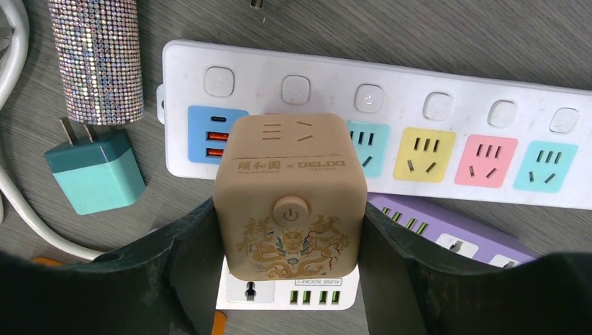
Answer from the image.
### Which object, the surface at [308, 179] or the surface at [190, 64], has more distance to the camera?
the surface at [190, 64]

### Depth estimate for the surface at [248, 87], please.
approximately 17.0 cm

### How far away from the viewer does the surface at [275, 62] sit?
approximately 16.6 cm

